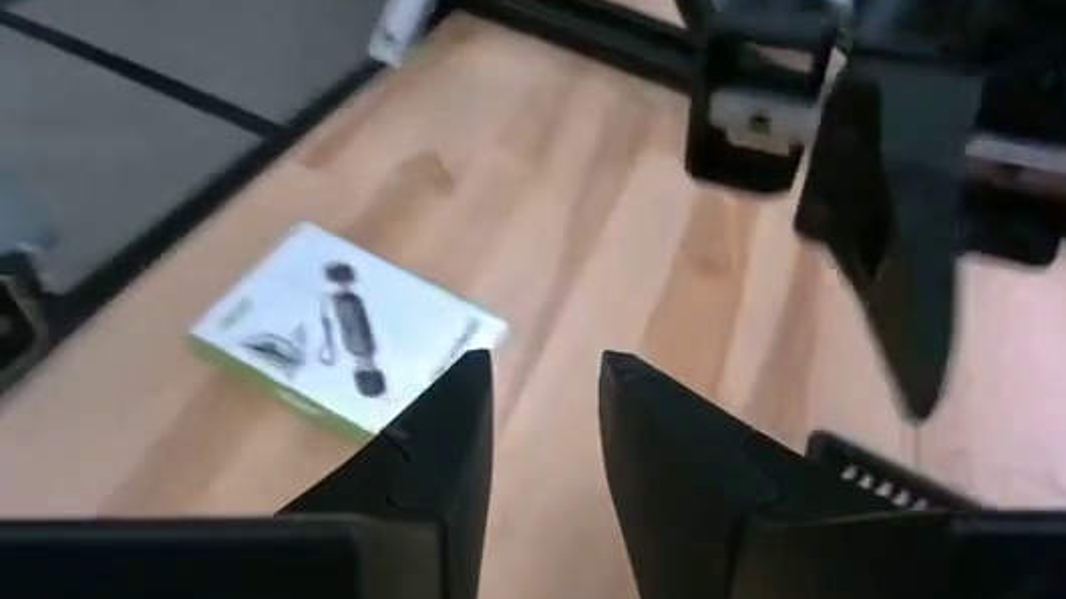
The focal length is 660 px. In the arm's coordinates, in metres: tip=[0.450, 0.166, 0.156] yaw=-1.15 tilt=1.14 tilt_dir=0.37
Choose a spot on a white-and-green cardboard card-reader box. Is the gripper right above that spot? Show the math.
White-and-green cardboard card-reader box: pixel (330, 326)
Spot straight below the gripper: below the image
Offset right in the image ≈ -0.068 m
Offset up in the image ≈ 0.123 m
Image right, in the arm's axes = (cos(yaw), sin(yaw)) = (cos(-1.15), sin(-1.15)) = (0.408, -0.913)
Image up, in the arm's axes = (-sin(yaw), cos(yaw)) = (0.913, 0.408)
Move = offset right × image right + offset up × image up = -0.068 × (0.408, -0.913) + 0.123 × (0.913, 0.408) = (0.085, 0.112) m
Target = tip + move = (0.450, 0.166) + (0.085, 0.112) = (0.535, 0.278) m
Length of the move = √(0.085² + 0.112²) = 0.141 m
Lined up (within 0.02 m)? 0.141 ≥ 0.02, so no
